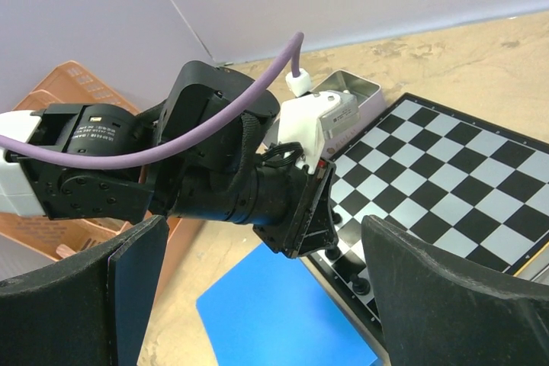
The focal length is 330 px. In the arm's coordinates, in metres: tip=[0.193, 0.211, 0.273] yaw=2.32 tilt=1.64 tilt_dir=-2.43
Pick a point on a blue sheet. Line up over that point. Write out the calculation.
Blue sheet: pixel (275, 322)
Spot straight below the gripper: (392, 364)
Gap right in the image ≈ -0.125 m
Gap up in the image ≈ 0.064 m
Image right, in the arm's axes = (cos(yaw), sin(yaw)) = (cos(2.32), sin(2.32)) = (-0.681, 0.732)
Image up, in the arm's axes = (-sin(yaw), cos(yaw)) = (-0.732, -0.681)
Move = gap right · image right + gap up · image up = -0.125 · (-0.681, 0.732) + 0.064 · (-0.732, -0.681) = (0.038, -0.135) m
Target = tip + move = (0.193, 0.211) + (0.038, -0.135) = (0.231, 0.076) m
Distance to move = √(0.038² + (-0.135)²) = 0.140 m
Lined up to begin with (within 0.02 m)? 0.140 ≥ 0.02, so no
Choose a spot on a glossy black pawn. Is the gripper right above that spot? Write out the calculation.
Glossy black pawn: pixel (361, 282)
Spot straight below the gripper: (392, 364)
Gap right in the image ≈ -0.011 m
Gap up in the image ≈ 0.083 m
Image right, in the arm's axes = (cos(yaw), sin(yaw)) = (cos(2.32), sin(2.32)) = (-0.681, 0.732)
Image up, in the arm's axes = (-sin(yaw), cos(yaw)) = (-0.732, -0.681)
Move = gap right · image right + gap up · image up = -0.011 · (-0.681, 0.732) + 0.083 · (-0.732, -0.681) = (-0.053, -0.065) m
Target = tip + move = (0.193, 0.211) + (-0.053, -0.065) = (0.140, 0.146) m
Distance to move = √((-0.053)² + (-0.065)²) = 0.084 m
Lined up (within 0.02 m)? 0.084 ≥ 0.02, so no
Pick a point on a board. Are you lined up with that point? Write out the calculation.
Board: pixel (470, 184)
Spot straight below the gripper: (392, 364)
Gap right in the image ≈ 0.133 m
Gap up in the image ≈ 0.167 m
Image right, in the arm's axes = (cos(yaw), sin(yaw)) = (cos(2.32), sin(2.32)) = (-0.681, 0.732)
Image up, in the arm's axes = (-sin(yaw), cos(yaw)) = (-0.732, -0.681)
Move = gap right · image right + gap up · image up = 0.133 · (-0.681, 0.732) + 0.167 · (-0.732, -0.681) = (-0.213, -0.016) m
Target = tip + move = (0.193, 0.211) + (-0.213, -0.016) = (-0.020, 0.195) m
Distance to move = √((-0.213)² + (-0.016)²) = 0.214 m
Lined up (within 0.02 m)? 0.214 ≥ 0.02, so no
